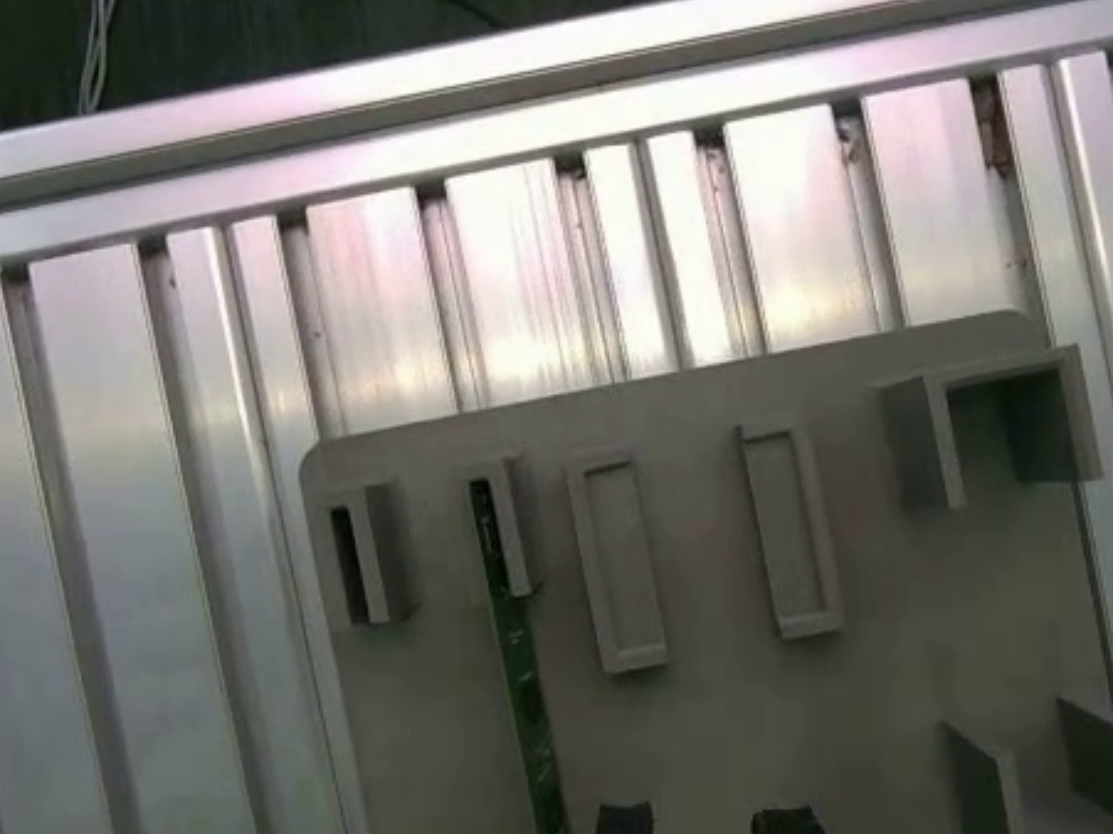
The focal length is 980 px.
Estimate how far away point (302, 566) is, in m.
0.275
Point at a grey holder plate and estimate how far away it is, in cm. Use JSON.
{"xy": [790, 566], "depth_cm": 25.9}
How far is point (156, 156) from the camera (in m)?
0.275
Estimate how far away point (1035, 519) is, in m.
0.270
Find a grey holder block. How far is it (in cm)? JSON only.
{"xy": [1099, 830], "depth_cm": 24.3}
